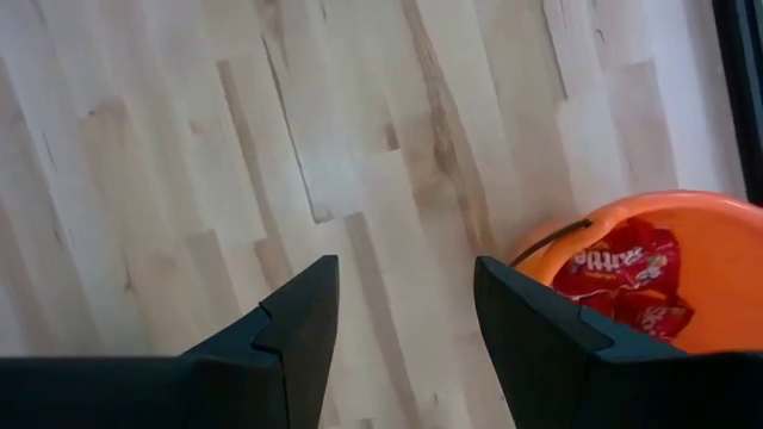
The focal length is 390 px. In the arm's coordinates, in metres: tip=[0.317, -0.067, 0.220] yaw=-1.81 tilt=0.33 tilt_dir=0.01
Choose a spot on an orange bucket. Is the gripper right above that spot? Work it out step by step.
Orange bucket: pixel (713, 222)
Going straight down, the gripper lands at: (414, 223)
Error right in the image ≈ 0.165 m
Error up in the image ≈ 0.009 m
Image right, in the arm's axes = (cos(yaw), sin(yaw)) = (cos(-1.81), sin(-1.81)) = (-0.237, -0.972)
Image up, in the arm's axes = (-sin(yaw), cos(yaw)) = (0.972, -0.237)
Move = error right × image right + error up × image up = 0.165 × (-0.237, -0.972) + 0.009 × (0.972, -0.237) = (-0.030, -0.163) m
Target = tip + move = (0.317, -0.067) + (-0.030, -0.163) = (0.287, -0.230) m
Length of the move = √((-0.030)² + (-0.163)²) = 0.166 m
Lined up (within 0.02 m)? 0.166 ≥ 0.02, so no
